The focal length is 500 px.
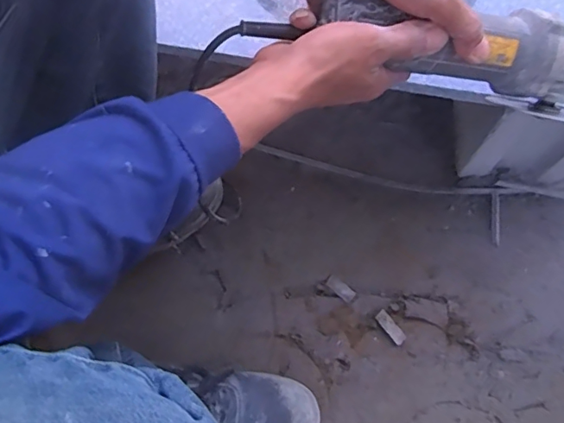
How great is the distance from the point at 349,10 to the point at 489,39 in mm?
125

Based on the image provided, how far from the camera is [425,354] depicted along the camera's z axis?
0.637 metres

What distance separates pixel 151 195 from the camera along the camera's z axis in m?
0.316

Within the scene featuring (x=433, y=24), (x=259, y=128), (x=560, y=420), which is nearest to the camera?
(x=259, y=128)

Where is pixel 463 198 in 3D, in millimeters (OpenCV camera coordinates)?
(251, -17, 696)

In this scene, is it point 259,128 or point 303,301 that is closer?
point 259,128

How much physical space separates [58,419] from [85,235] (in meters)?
0.150

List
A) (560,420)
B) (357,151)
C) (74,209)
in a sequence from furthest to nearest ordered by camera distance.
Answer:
(357,151) → (560,420) → (74,209)

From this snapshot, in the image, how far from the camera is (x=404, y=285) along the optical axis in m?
0.657

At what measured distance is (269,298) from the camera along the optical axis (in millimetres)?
660

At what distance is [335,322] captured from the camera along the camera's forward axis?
2.096 ft

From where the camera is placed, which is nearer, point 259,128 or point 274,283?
point 259,128

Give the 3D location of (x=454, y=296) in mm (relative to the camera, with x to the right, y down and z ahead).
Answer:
(223, 110, 651)

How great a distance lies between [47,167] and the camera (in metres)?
0.297

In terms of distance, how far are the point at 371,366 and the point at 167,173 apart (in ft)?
1.363

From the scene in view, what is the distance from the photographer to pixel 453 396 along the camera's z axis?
0.626m

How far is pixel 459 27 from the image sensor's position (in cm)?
38.5

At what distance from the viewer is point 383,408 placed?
610 mm

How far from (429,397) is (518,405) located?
114 mm

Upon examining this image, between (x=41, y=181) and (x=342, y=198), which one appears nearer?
(x=41, y=181)

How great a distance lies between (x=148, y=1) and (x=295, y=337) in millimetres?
418

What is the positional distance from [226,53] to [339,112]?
0.281m

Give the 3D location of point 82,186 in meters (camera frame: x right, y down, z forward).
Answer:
(-0.116, -0.014, 0.294)
